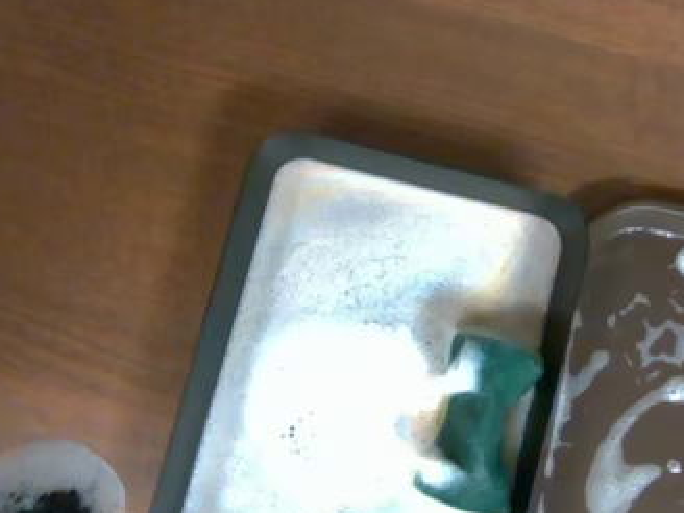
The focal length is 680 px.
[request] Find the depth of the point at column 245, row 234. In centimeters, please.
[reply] Approximately 40.1 centimeters
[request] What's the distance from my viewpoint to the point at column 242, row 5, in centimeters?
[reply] Approximately 42.8 centimeters
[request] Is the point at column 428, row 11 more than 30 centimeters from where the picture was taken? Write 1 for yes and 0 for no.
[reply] 1
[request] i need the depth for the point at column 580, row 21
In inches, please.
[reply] Approximately 15.9 inches
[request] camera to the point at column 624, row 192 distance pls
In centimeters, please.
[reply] Approximately 38.9 centimeters
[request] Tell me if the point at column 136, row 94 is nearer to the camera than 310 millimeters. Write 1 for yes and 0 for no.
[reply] 0
